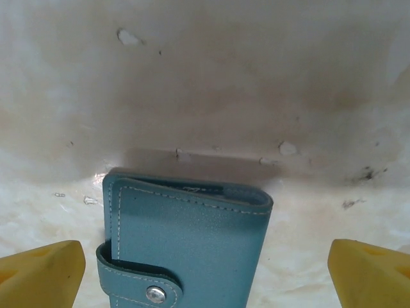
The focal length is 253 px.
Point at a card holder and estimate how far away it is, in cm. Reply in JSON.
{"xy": [188, 240], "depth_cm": 11.1}
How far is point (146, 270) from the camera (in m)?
0.120
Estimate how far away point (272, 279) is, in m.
0.142
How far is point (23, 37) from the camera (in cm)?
10.2
